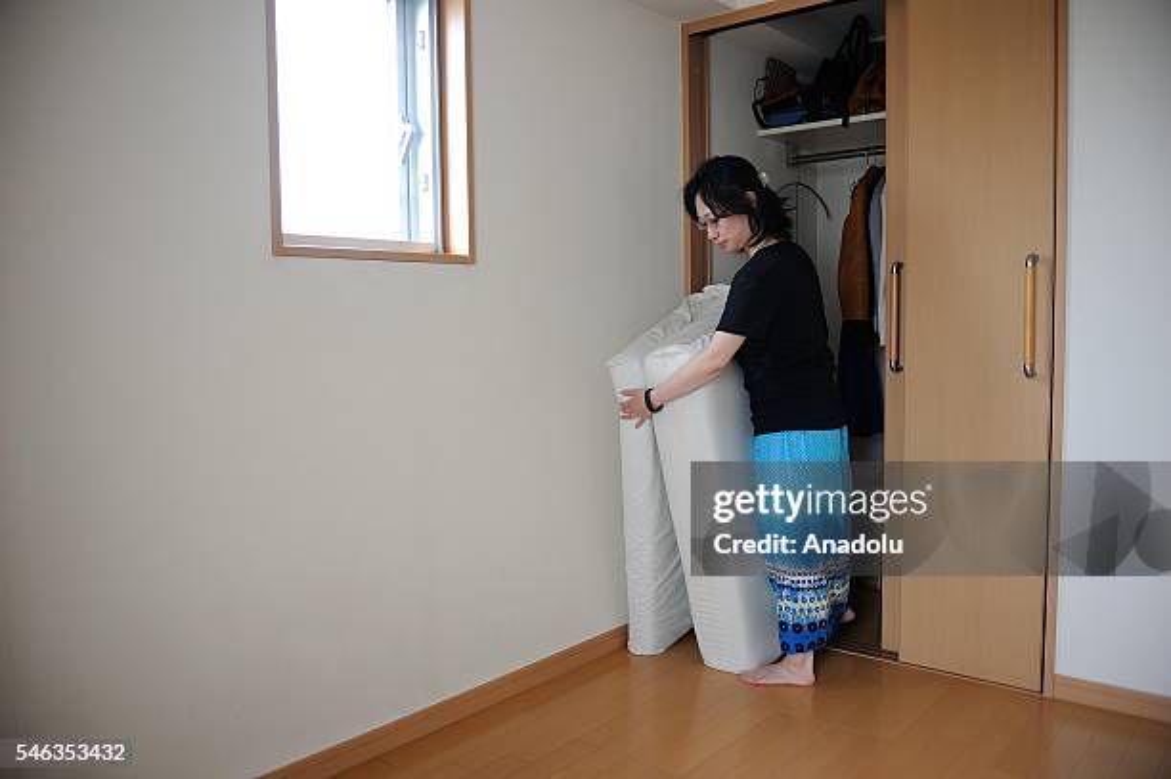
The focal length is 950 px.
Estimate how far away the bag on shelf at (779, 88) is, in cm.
379.7
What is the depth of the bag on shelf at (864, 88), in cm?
351.0
